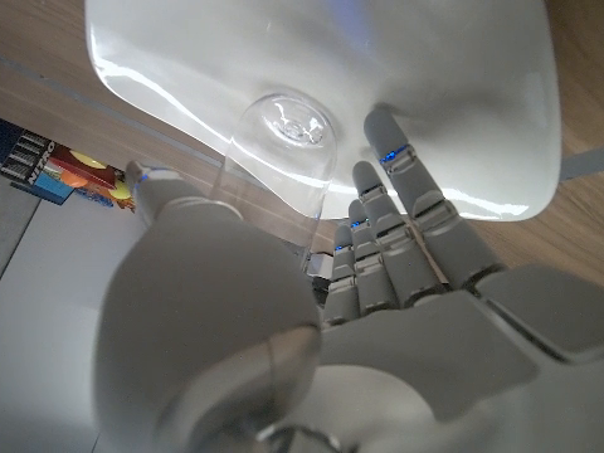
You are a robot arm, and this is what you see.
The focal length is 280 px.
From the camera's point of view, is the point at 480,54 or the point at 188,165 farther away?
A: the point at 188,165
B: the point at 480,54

A

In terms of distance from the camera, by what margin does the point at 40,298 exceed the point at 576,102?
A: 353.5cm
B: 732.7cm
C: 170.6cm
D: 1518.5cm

C

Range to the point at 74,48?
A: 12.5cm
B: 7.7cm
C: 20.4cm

C

